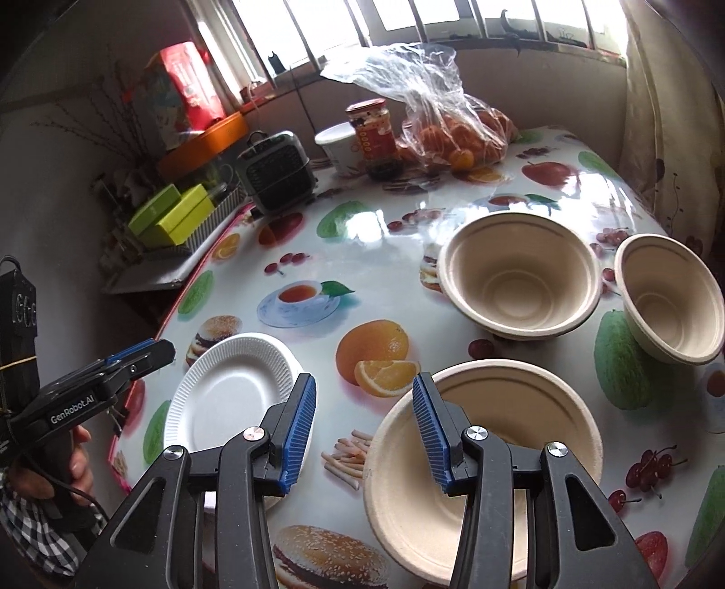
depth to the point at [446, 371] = 15.7cm
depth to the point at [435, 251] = 28.6cm
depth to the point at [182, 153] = 55.0cm
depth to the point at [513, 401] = 14.6cm
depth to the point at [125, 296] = 86.4cm
